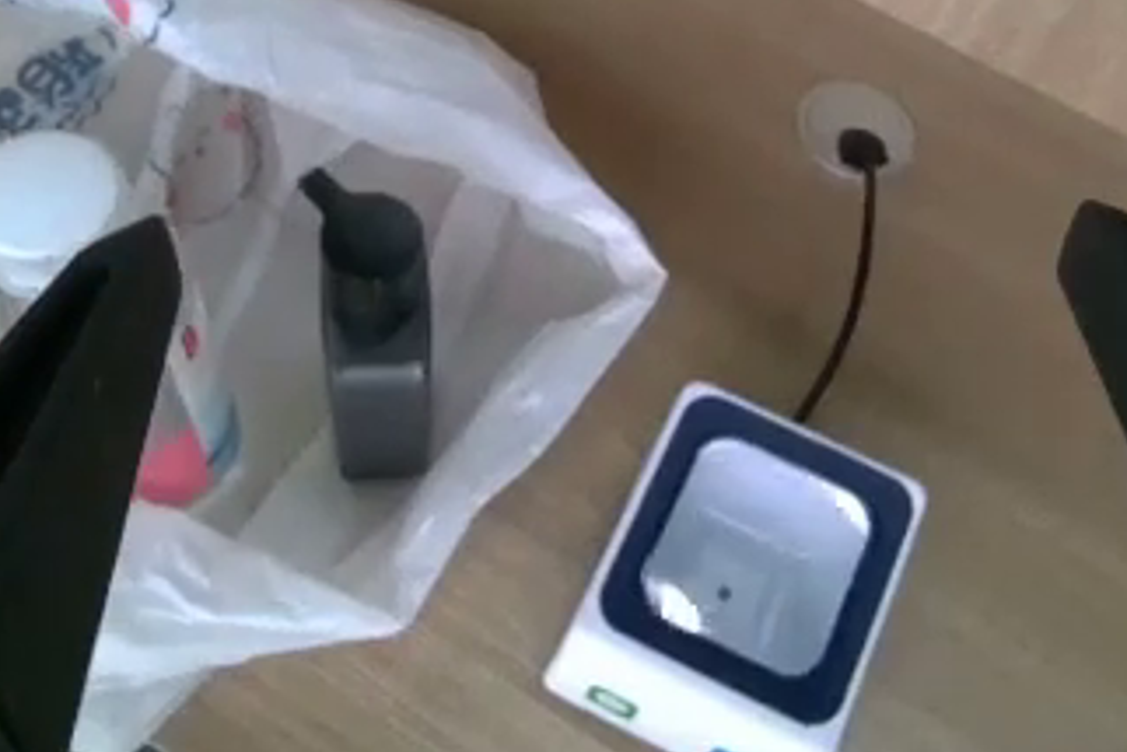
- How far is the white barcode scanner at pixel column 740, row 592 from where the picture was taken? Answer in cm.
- 37.1 cm
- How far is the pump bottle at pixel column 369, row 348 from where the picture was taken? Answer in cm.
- 36.0 cm
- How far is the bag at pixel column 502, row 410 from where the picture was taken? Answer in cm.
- 39.8 cm
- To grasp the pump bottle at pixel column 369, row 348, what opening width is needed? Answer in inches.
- 1.3 in
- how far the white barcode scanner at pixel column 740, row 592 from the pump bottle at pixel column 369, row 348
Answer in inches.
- 5.6 in
